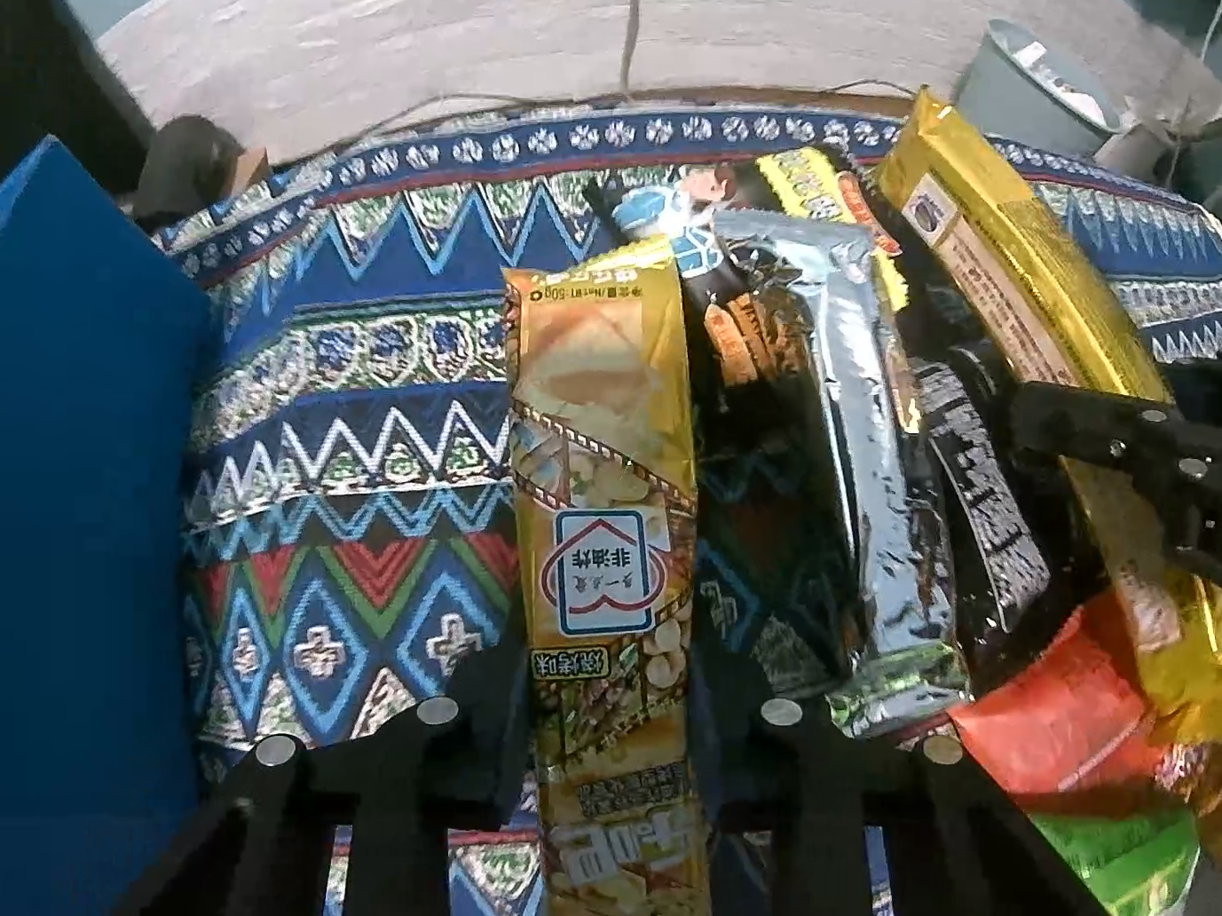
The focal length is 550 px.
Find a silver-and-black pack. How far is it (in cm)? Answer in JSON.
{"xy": [857, 438], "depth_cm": 11.7}
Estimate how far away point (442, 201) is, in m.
0.17
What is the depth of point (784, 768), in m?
0.07
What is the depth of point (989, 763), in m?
0.12
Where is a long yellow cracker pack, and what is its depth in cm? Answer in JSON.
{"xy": [598, 491], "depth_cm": 9.6}
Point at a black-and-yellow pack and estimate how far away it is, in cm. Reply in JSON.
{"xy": [963, 474], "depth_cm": 13.1}
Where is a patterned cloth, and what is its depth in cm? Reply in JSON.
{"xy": [341, 438], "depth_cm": 14.1}
